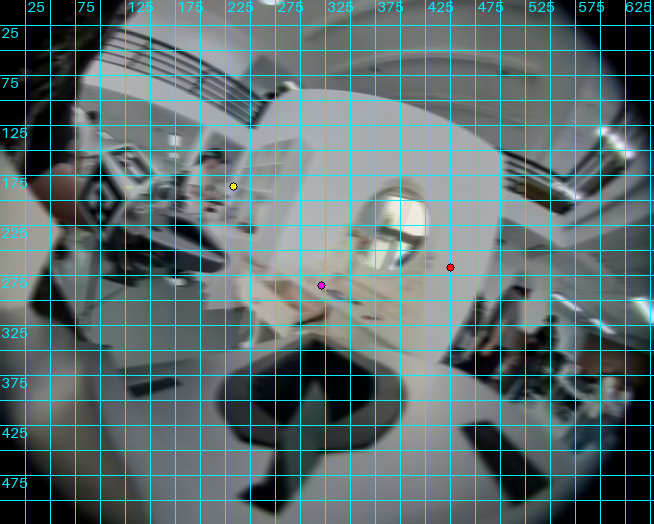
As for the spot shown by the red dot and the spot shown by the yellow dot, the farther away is the spot shown by the yellow dot.
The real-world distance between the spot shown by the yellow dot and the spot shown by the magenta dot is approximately 279.5 centimetres.
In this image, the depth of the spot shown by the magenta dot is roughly 84.6 centimetres.
